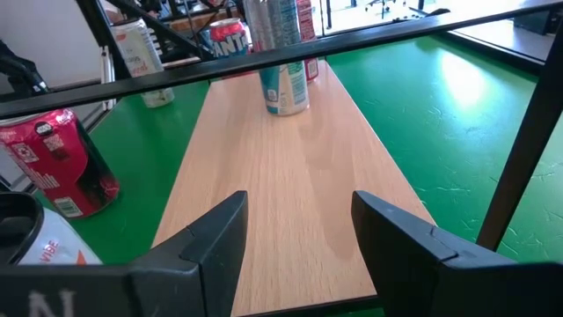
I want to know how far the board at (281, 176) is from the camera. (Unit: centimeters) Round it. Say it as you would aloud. twenty-five centimetres
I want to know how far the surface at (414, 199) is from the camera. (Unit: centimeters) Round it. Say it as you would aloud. twenty centimetres
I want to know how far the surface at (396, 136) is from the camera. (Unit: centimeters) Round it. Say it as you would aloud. thirty-five centimetres
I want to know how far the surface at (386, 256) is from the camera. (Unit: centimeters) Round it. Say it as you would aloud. eight centimetres
